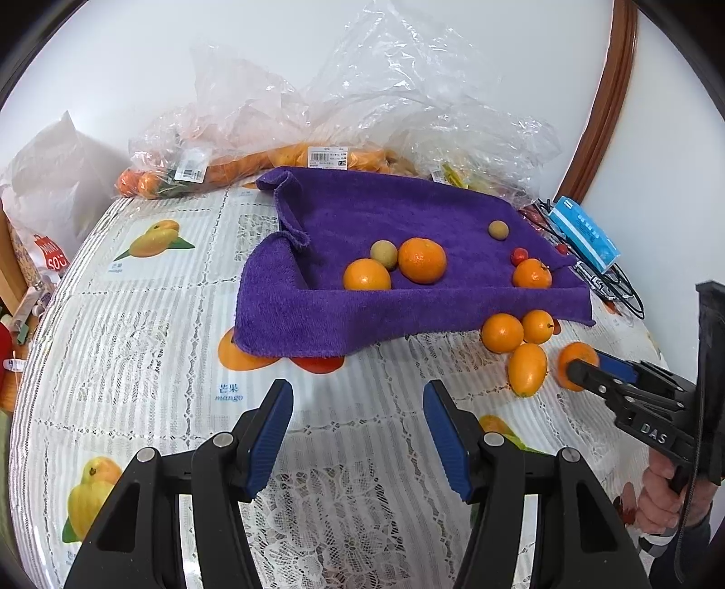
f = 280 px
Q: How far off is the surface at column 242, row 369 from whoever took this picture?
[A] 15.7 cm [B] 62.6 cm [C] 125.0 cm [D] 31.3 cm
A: A
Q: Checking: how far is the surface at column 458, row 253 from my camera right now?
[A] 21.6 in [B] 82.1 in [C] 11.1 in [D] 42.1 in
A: C
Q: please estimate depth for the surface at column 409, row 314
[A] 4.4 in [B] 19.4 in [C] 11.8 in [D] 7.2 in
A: D
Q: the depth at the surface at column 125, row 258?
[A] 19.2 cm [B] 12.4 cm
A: A
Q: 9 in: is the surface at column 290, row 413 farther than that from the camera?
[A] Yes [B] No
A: B
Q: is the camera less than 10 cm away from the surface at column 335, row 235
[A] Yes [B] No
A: B
